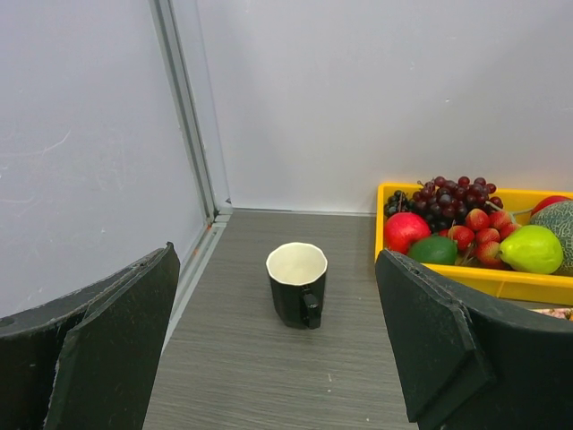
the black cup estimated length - 12.1cm.
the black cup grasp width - 7.1cm.
